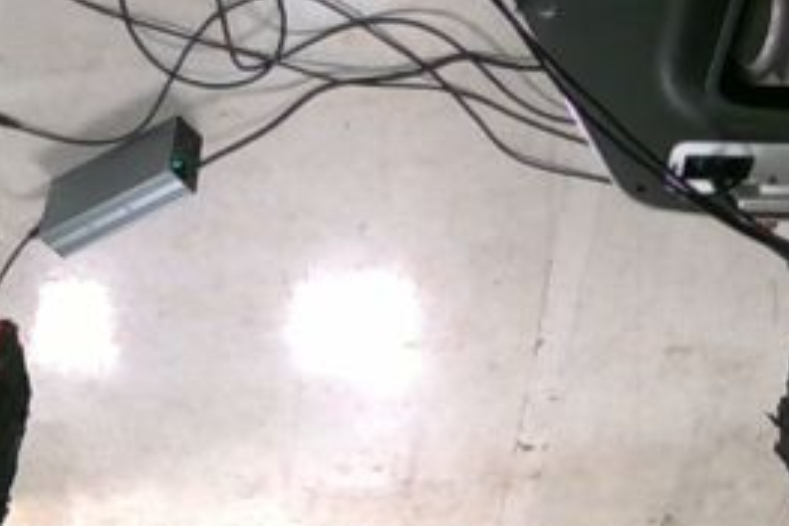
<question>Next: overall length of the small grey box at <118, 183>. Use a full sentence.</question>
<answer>The longest visible dimension of the small grey box at <118, 183> is 0.22 m.</answer>
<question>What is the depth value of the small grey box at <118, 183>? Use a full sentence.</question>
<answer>The estimated depth of the small grey box at <118, 183> from the camera is 1.37 m.</answer>
